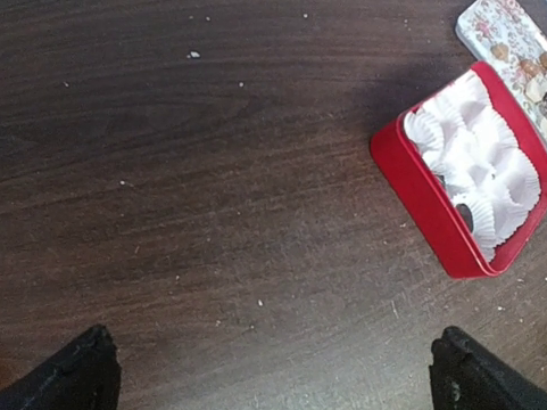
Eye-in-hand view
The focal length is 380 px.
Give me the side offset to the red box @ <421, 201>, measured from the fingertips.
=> Right by 13.7 cm.
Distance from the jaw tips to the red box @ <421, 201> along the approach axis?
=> 23.0 cm.
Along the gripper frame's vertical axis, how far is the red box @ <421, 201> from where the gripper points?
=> Down by 9.3 cm.
